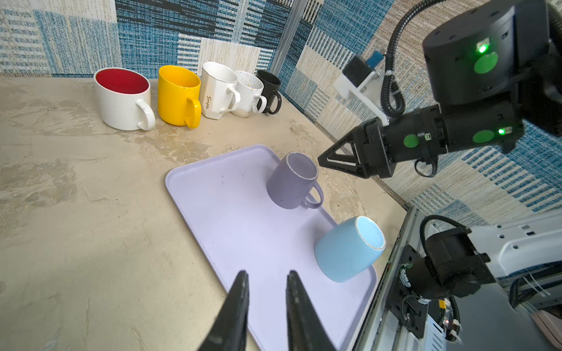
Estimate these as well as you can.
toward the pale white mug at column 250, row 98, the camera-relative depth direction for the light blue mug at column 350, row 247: farther
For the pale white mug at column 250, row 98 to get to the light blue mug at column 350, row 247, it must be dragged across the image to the right.
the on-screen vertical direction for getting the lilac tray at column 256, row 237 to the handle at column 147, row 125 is up
